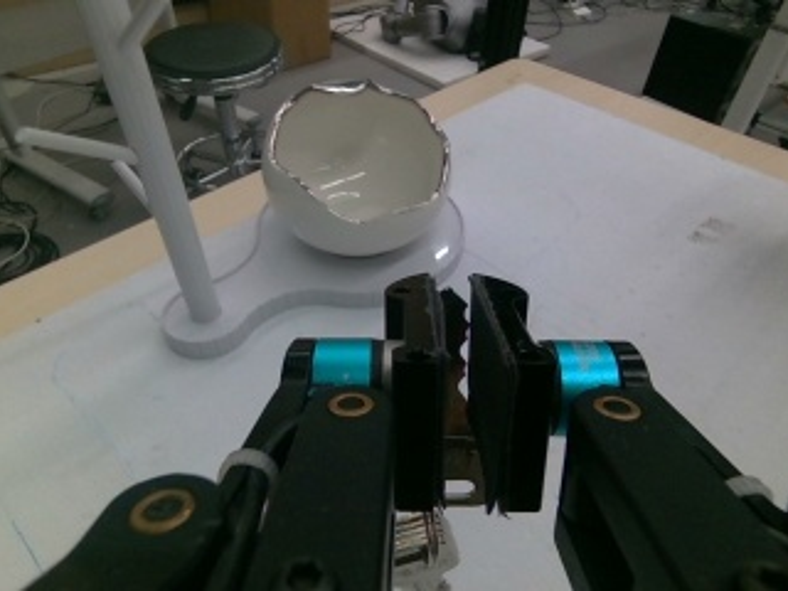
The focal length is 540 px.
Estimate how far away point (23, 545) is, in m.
0.261
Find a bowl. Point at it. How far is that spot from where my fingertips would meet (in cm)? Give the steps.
Where the fingertips would meet: pixel (444, 331), depth: about 11.4 cm
Bowl: pixel (358, 173), depth: about 42.9 cm
Forward = object depth - fingertip depth = 42.9 - 11.4 = 31.5 cm
Right of the fingertips: about -4.2 cm
Down from the fingertips: about -10.5 cm
Straight-line distance = sqrt(forward^2 + right^2 + down^2) = sqrt(31.5^2 + (-4.2)^2 + (-10.5)^2) = 33.5 cm
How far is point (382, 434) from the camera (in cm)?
6.5
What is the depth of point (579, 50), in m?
2.481
